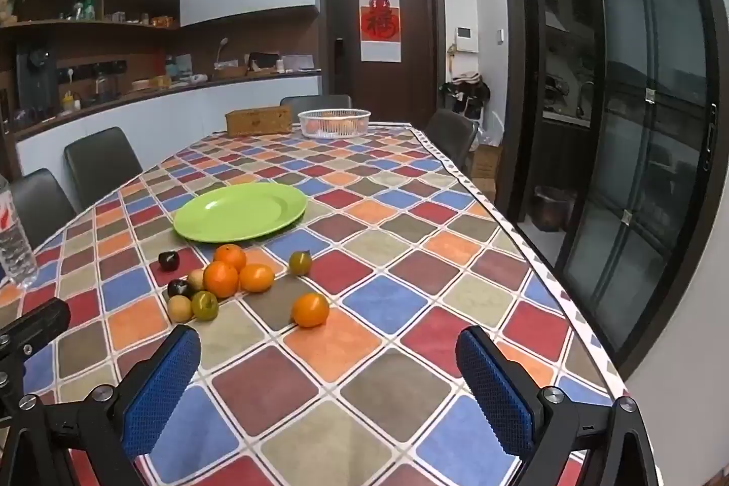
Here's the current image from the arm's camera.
To put the separate green fruit at x=206, y=306 where the white basket at x=319, y=123 is, should it go right or left in the photo?
right

To put the separate green fruit at x=206, y=306 at the wicker box at x=268, y=119, which way in the frame must it move? Answer with up or down.
up

Along the camera's axes, how far is it from the wicker box at x=268, y=119 to the orange at x=311, y=309 in each of left/right, up/down and forward/back?
20.8 centimeters right, 50.0 centimeters down, 83.2 centimeters back

would the white basket at x=319, y=123 travel farther from the camera or closer to it on its way to the orange at x=311, y=309?
closer

In the image, going from the white basket at x=319, y=123 to the separate green fruit at x=206, y=306, is the direction up or down?
down

Is the orange at x=311, y=309 more than 6.3 centimeters in width? Answer yes or no.
no

The separate green fruit at x=206, y=306 is fixed in place. Closer to the camera or farther from it: which way does the white basket at x=319, y=123 have to go to reach it?
closer

